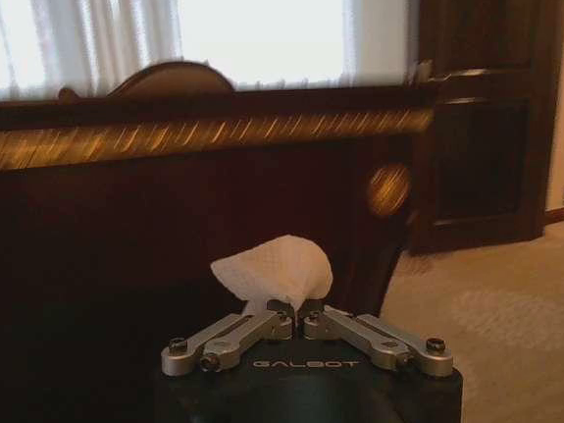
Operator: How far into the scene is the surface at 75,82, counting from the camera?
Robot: That's 159.0 centimetres.
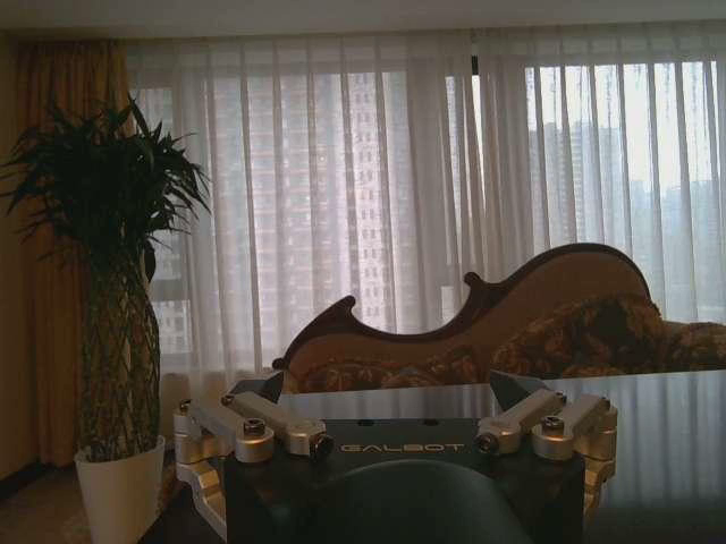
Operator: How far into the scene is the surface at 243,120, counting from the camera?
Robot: That's 250.6 centimetres.
